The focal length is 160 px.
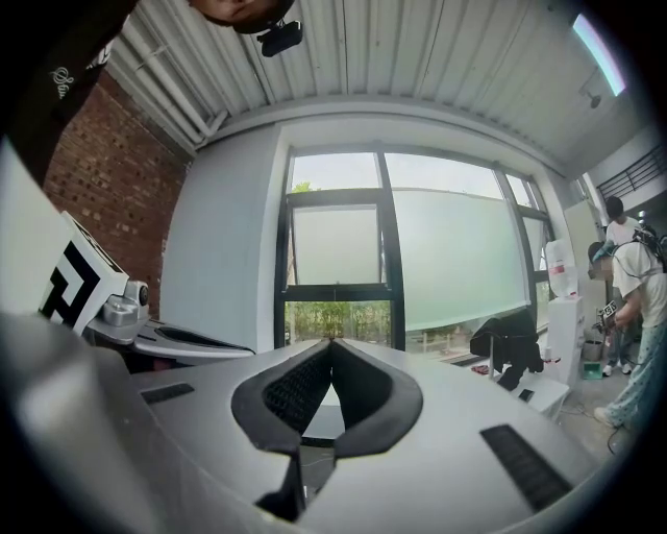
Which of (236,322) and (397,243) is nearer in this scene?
(236,322)

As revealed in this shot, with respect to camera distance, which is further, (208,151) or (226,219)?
(208,151)

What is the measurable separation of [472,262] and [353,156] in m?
1.511

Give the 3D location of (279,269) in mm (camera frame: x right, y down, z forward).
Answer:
(-414, 45, 1151)

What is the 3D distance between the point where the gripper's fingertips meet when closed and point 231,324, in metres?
1.017

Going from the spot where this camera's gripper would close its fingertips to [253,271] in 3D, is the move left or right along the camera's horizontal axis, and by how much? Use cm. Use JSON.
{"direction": "left", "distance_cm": 48.3}

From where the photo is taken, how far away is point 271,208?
1068 mm

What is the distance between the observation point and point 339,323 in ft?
3.806

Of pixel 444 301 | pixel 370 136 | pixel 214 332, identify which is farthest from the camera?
pixel 370 136

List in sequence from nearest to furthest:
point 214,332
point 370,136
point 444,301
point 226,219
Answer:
point 214,332 < point 226,219 < point 444,301 < point 370,136

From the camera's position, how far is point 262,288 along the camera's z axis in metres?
0.933

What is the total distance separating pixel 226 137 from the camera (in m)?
1.180

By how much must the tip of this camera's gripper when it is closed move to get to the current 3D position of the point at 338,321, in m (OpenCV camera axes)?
(0.035, 0.393, 1.057)

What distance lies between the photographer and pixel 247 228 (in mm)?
948

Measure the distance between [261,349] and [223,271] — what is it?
554 mm

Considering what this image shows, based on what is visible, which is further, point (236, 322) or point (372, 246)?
point (372, 246)

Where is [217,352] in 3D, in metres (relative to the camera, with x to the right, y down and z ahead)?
(-0.095, 0.072, 0.100)

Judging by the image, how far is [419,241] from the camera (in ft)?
3.938

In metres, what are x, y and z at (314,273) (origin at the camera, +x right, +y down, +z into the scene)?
(-0.165, 0.083, 1.268)

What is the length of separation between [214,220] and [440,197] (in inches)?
76.92

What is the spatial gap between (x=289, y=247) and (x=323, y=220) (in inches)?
14.78

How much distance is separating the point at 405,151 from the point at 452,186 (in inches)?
23.94

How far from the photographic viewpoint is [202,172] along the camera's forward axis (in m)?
1.110

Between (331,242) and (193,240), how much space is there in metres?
1.120

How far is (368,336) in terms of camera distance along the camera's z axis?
1127mm

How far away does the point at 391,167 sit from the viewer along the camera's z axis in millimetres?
1365

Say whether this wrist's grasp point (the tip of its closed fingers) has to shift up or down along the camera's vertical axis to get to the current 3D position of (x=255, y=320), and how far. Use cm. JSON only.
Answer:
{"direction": "down", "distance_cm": 28.1}
